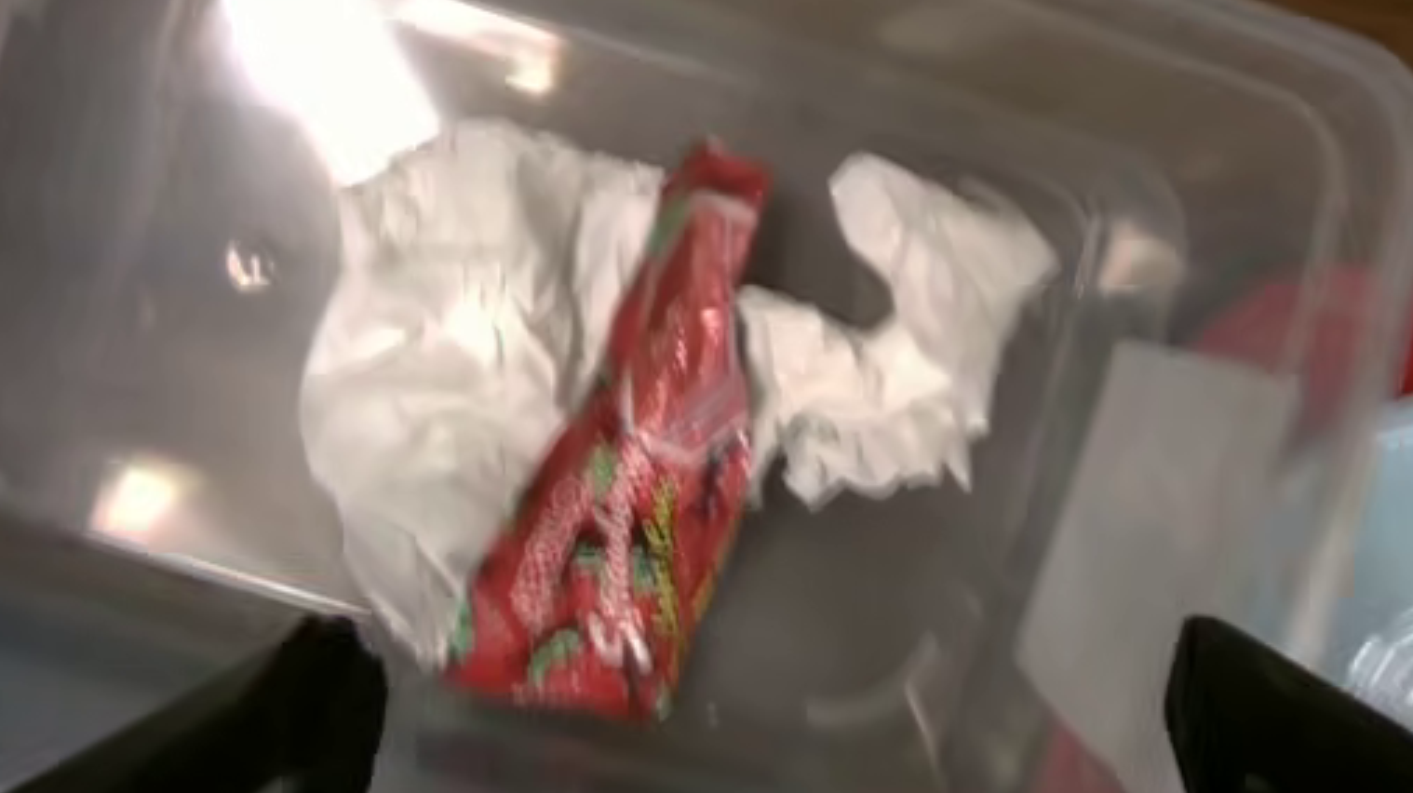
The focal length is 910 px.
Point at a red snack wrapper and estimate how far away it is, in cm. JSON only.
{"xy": [590, 587], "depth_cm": 21.4}
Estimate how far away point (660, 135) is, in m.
0.229
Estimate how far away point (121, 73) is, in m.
0.223
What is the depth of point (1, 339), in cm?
22.6
